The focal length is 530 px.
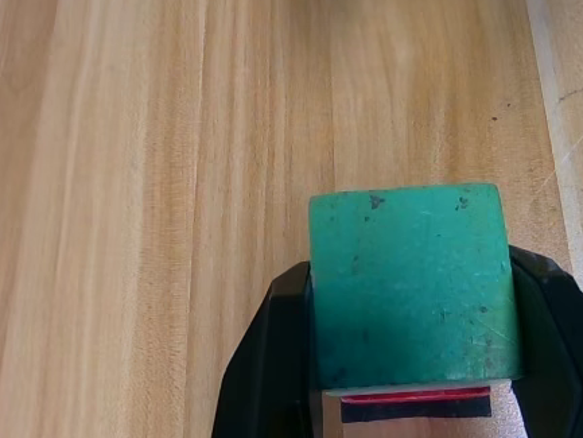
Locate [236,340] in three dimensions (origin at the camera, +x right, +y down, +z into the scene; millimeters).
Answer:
(-20, 44, 194)

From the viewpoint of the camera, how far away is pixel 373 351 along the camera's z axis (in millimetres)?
98

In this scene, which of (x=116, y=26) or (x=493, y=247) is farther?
(x=116, y=26)

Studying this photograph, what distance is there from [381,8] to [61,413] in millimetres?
205

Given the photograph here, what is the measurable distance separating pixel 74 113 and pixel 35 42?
2.02 inches

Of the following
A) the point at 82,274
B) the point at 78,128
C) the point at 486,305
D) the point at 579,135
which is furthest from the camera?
the point at 78,128

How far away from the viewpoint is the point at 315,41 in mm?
230

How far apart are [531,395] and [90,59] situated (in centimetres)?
24.2

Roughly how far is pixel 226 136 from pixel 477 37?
108 millimetres

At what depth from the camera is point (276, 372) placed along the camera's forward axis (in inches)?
3.37

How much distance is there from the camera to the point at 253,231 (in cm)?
20.8

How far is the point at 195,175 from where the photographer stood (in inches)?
8.80

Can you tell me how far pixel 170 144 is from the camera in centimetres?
23.2

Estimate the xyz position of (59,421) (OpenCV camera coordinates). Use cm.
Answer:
(-8.7, 7.6, 20.3)

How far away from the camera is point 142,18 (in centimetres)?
26.1

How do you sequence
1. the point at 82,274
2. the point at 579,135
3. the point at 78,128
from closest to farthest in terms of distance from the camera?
the point at 579,135, the point at 82,274, the point at 78,128

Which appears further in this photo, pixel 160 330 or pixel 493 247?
pixel 160 330

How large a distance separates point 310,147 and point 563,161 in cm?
9.4

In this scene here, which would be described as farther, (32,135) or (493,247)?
(32,135)

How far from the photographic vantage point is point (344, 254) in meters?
0.105

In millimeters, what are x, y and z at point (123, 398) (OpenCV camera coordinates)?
(-62, 67, 199)

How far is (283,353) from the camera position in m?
0.089

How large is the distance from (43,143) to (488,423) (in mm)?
219
